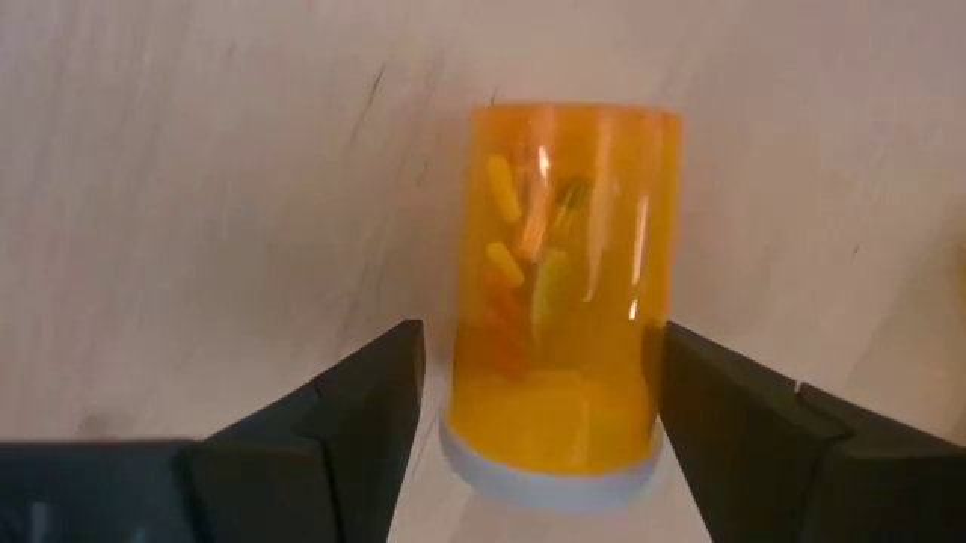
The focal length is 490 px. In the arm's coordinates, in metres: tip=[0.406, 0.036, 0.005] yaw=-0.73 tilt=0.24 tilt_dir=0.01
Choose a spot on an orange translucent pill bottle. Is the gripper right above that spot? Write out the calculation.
Orange translucent pill bottle: at (566, 272)
Going straight down, the gripper lands at: (529, 354)
Gap right in the picture ≈ 0.003 m
Gap up in the picture ≈ 0.021 m
Picture right, in the arm's axes = (cos(yaw), sin(yaw)) = (cos(-0.73), sin(-0.73)) = (0.745, -0.667)
Picture up, in the arm's axes = (-sin(yaw), cos(yaw)) = (0.667, 0.745)
Move = gap right × picture right + gap up × picture up = 0.003 × (0.745, -0.667) + 0.021 × (0.667, 0.745) = (0.016, 0.014) m
New position = tip + move = (0.406, 0.036) + (0.016, 0.014) = (0.422, 0.050) m
Distance to move = √(0.016² + 0.014²) = 0.021 m
Lined up (within 0.02 m)? 0.021 ≥ 0.02, so no
